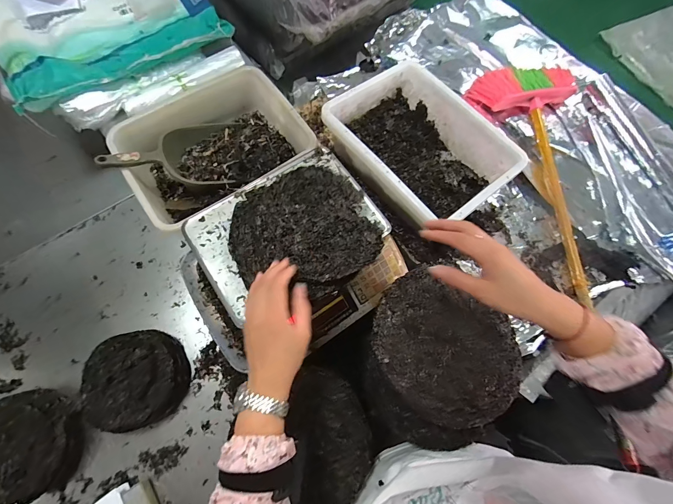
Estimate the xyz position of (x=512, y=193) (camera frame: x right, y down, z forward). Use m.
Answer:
(0.430, -0.143, 0.761)

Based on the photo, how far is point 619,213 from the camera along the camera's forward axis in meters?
0.741

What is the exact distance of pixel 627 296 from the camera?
27.55 inches

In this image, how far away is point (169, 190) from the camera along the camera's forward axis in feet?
2.510

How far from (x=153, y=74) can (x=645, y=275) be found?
1303mm

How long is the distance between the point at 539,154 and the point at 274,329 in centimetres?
80.8

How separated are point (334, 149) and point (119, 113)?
55.9cm

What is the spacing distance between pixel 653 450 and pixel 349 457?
1.165 feet

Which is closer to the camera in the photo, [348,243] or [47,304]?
[348,243]

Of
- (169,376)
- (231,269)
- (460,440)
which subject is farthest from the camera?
(169,376)

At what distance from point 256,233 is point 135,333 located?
48.8 centimetres

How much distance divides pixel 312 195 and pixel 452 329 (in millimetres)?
306

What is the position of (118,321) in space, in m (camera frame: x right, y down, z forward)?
(-0.557, 0.177, 0.794)

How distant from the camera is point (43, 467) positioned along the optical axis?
650mm

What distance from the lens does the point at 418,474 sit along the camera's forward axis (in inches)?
14.34

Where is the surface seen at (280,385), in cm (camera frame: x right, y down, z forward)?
(-6.4, 15.4, 35.9)

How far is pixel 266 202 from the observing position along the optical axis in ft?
1.663

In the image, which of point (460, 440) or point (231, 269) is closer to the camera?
point (460, 440)

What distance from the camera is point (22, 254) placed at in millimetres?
860

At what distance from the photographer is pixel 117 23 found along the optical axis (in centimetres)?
86.7

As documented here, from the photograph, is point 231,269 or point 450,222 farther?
point 231,269

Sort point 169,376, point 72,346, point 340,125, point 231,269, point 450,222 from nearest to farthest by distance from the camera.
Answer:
point 450,222 → point 231,269 → point 340,125 → point 169,376 → point 72,346

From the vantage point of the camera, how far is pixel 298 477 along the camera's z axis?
37.7cm
